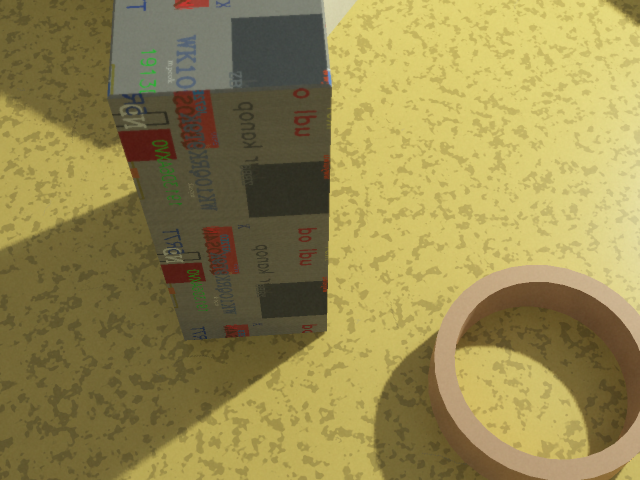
the box located at (230, 156) observed depth - 27 centimetres
nearest pick (the spot at (202, 133), the spot at (524, 464)) - the spot at (202, 133)
depth at the spot at (21, 353) - 39 centimetres
more distant: the spot at (247, 332) or the spot at (208, 184) - the spot at (247, 332)
